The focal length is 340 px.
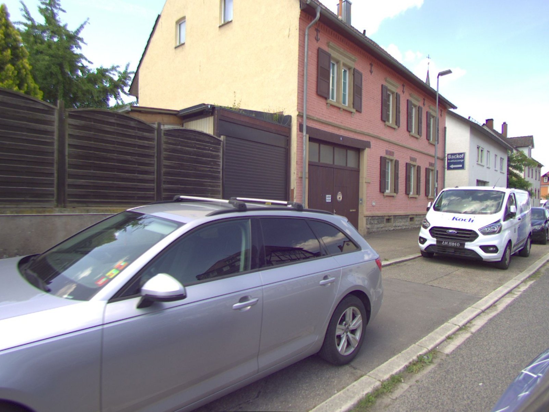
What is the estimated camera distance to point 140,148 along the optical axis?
6.82 metres

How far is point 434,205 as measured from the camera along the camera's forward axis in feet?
31.4

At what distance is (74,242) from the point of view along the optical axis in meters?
2.72

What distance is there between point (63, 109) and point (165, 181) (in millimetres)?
2294

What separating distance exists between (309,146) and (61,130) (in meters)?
7.51

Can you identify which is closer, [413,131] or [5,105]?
[5,105]

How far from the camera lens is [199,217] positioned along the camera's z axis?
7.88ft

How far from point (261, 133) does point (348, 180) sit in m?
5.06

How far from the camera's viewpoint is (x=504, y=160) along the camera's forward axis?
35376 millimetres

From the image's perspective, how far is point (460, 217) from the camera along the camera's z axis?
335 inches

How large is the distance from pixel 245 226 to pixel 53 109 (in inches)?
189

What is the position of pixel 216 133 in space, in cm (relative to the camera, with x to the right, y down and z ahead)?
(-148, -176, 857)

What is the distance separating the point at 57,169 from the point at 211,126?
13.1ft

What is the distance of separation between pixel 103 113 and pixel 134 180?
4.35 feet

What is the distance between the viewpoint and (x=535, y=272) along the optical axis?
8111mm

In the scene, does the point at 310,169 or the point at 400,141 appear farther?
the point at 400,141

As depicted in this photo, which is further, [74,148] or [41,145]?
[74,148]

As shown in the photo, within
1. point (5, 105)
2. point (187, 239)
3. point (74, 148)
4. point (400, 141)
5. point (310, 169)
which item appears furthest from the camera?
point (400, 141)

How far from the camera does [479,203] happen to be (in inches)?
393

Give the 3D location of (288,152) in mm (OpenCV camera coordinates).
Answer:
(444, -1652, 10875)

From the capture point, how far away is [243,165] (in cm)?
937

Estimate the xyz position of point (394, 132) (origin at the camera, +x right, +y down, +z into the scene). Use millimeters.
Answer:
(5583, -3333, 16219)

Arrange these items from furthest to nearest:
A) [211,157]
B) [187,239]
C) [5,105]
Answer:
[211,157]
[5,105]
[187,239]
